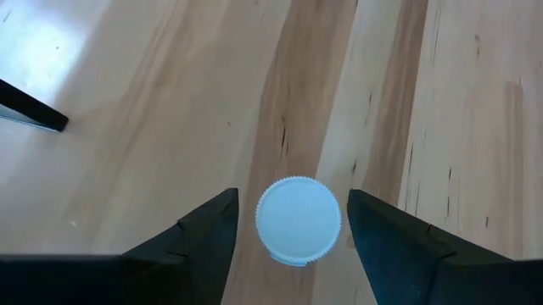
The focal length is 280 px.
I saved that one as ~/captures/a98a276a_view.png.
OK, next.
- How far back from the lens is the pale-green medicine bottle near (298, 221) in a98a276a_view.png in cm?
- about 8.4 cm
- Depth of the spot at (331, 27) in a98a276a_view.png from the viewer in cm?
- about 17.8 cm
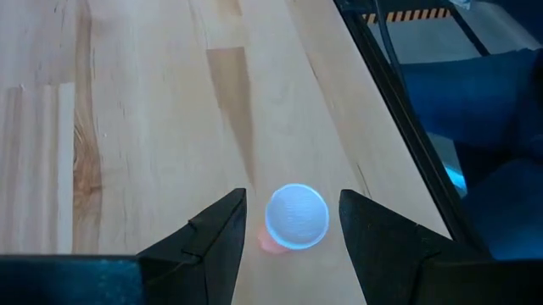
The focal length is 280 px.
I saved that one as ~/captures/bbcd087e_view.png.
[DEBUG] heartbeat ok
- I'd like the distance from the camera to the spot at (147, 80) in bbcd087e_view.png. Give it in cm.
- about 20.2 cm
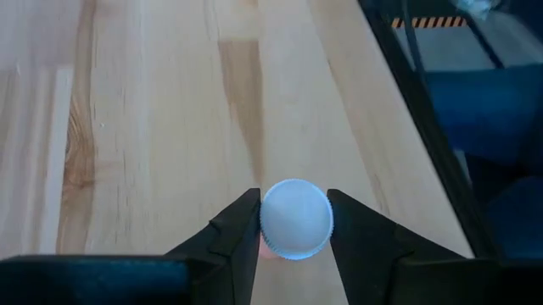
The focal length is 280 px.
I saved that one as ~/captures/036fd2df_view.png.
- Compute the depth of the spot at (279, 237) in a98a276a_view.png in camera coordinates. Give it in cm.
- about 8.3 cm
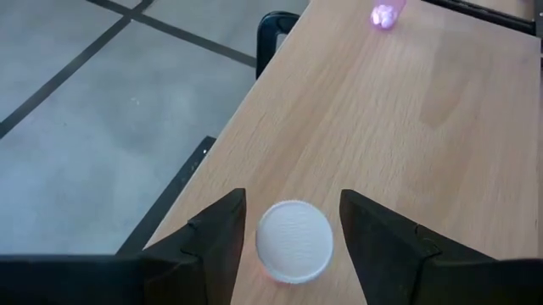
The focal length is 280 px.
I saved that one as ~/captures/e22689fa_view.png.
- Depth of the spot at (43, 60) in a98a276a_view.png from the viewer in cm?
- about 19.2 cm
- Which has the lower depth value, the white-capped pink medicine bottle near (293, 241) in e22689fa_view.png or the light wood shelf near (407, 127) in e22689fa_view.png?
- the white-capped pink medicine bottle
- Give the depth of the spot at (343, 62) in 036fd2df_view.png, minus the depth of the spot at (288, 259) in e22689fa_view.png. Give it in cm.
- 13.2 cm
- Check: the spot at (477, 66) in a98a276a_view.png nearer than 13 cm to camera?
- nope
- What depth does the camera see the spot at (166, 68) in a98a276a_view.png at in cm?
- about 18.1 cm
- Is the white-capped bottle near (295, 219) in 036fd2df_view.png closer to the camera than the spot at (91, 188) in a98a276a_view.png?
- yep
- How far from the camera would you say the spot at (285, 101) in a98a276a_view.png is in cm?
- about 16.6 cm
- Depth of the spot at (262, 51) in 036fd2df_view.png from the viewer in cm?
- about 20.9 cm
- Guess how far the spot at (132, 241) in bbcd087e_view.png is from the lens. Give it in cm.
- about 15.7 cm
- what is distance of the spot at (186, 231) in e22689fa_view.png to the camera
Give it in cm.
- about 6.9 cm
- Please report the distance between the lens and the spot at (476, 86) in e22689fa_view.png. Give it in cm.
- about 20.2 cm
